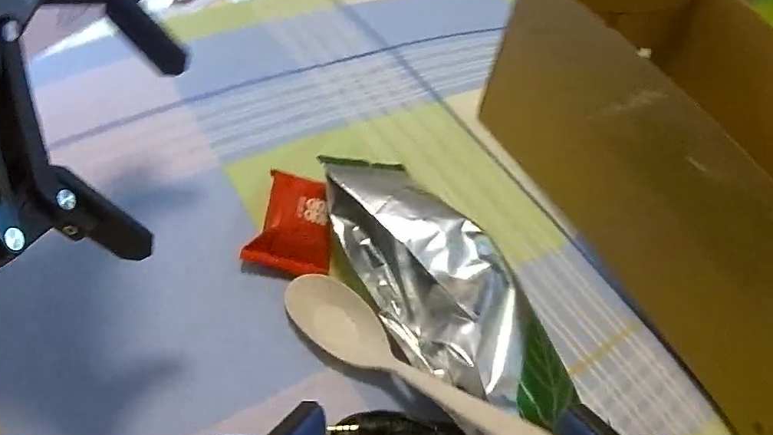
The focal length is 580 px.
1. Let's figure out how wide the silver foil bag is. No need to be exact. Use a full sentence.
In reality, the silver foil bag is 6 centimeters wide.
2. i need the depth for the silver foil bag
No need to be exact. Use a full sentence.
The silver foil bag is at a depth of 26 centimeters.
